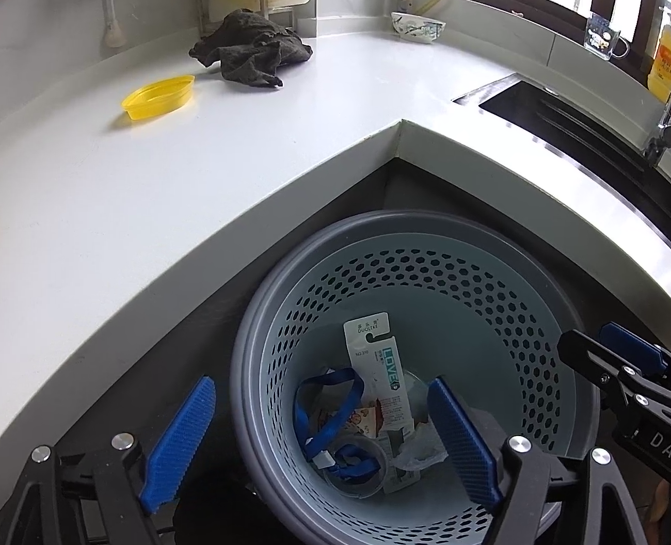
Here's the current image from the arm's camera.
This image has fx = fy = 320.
- distance camera point column 432, row 292
Report lengths in cm. Use a full sentence.
- The camera depth at point column 432, row 292 is 31.0 cm.
- At which pixel can you see a white L-shaped counter, and how far away, in cm? It may not be in the frame, in which case answer "unknown".
- column 168, row 196, 15.4 cm
- Estimate how far from the lens point column 174, row 347 is. Report lengths in cm. Use a full sentence.
- Point column 174, row 347 is at a depth of 16.3 cm.
- The dark rag — depth? Report lengths in cm. Use a full sentence. It may not be in the frame, in which case answer "unknown".
- Measured from the camera, the dark rag is 28.6 cm away.
- If I'm looking through this camera, how far away is the grey perforated trash basket seen at column 477, row 299? Report lengths in cm. Use a full sentence. It may not be in the frame, in which case answer "unknown".
- The range from the camera to the grey perforated trash basket seen at column 477, row 299 is 28.8 cm.
- Point to a blue lanyard. It may not be in the frame, in which case answer "unknown".
- column 317, row 413
